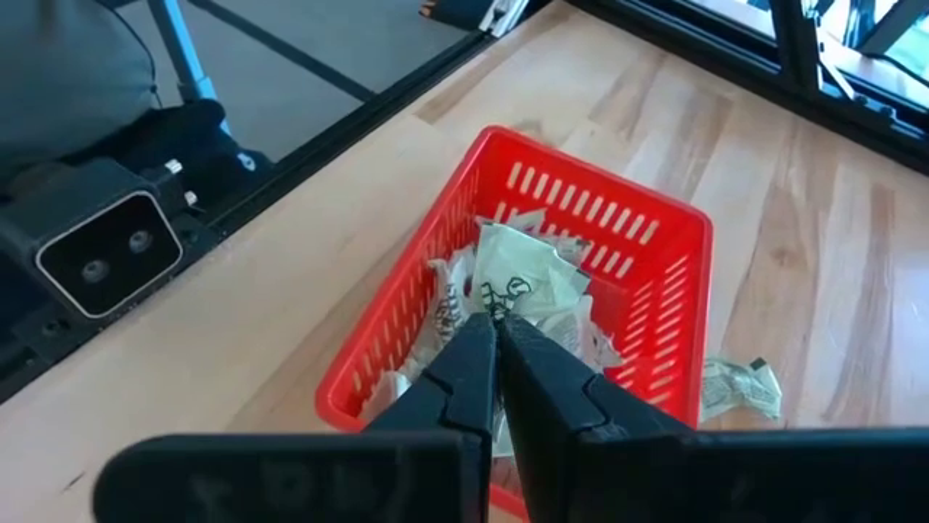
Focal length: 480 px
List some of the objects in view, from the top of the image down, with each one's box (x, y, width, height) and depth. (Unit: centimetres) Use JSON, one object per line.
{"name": "red plastic basket", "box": [316, 126, 395, 305], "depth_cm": 23.3}
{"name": "small white packet", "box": [475, 208, 71, 29], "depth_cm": 24.1}
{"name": "small white packet", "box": [539, 235, 52, 31], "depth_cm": 23.4}
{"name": "small white packet", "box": [427, 246, 49, 100], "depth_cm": 18.5}
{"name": "small white packet", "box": [537, 295, 86, 78], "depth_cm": 18.9}
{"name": "small white packet", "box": [700, 357, 82, 66], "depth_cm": 21.9}

